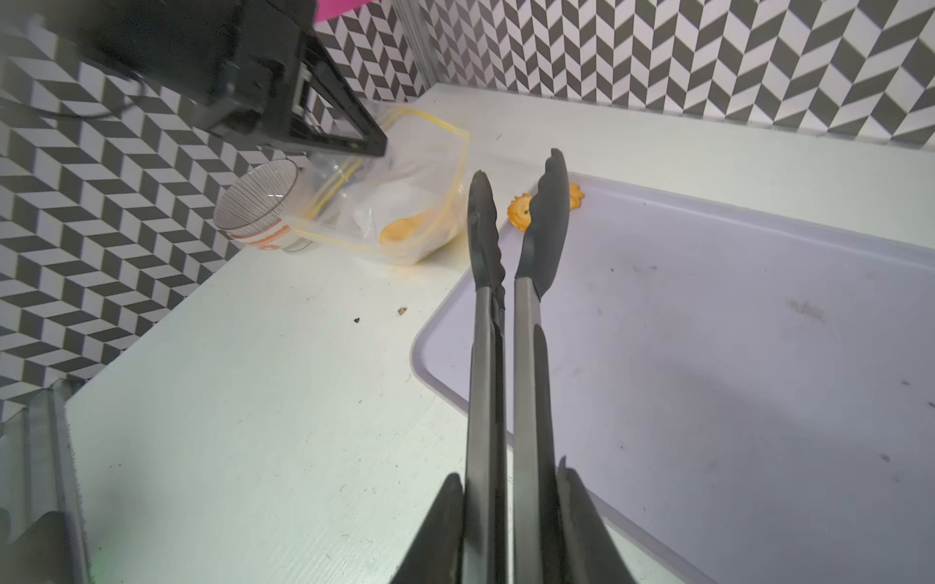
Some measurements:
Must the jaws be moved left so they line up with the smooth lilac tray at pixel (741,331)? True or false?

False

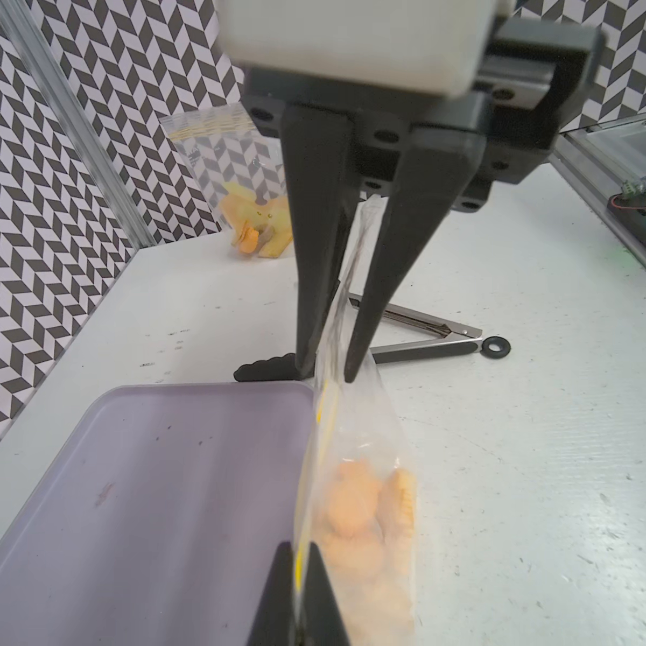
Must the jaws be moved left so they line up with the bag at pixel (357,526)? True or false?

False

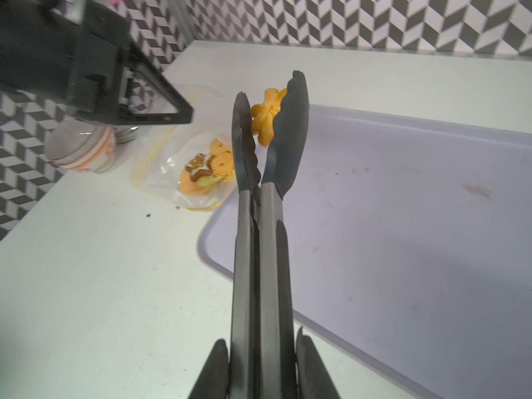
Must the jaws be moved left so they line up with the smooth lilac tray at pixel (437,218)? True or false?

False

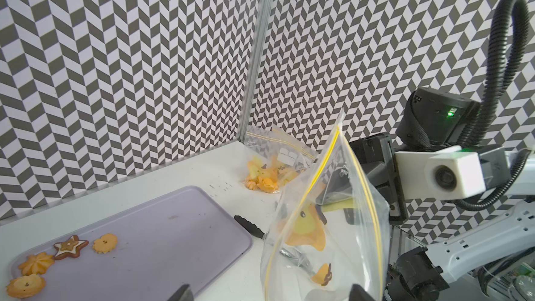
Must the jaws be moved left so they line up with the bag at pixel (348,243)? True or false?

False

